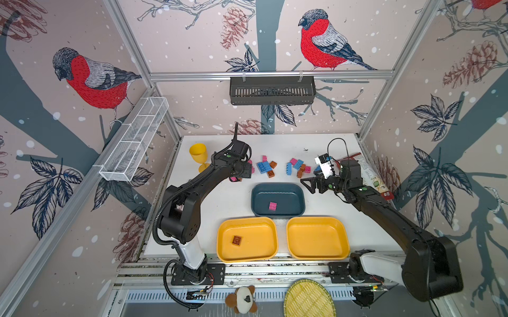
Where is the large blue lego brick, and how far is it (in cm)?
(264, 167), 107.2 cm
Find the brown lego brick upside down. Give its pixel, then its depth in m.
(236, 240), 0.812 m
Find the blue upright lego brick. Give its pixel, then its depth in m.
(289, 168), 1.062 m
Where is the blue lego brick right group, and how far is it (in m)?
(299, 162), 1.106 m
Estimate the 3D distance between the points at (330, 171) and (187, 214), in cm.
53.6
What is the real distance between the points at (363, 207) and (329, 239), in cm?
31.9
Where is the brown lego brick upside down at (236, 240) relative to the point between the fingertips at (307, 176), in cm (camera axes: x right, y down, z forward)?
-30.8, 26.5, -3.2
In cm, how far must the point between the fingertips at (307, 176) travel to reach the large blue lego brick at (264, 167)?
29.6
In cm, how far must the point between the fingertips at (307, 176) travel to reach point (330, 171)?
12.0
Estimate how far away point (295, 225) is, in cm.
86.6
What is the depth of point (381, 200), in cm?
56.7
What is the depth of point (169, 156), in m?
1.219
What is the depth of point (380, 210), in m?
0.537
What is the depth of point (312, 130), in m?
1.283
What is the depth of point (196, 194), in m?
0.496
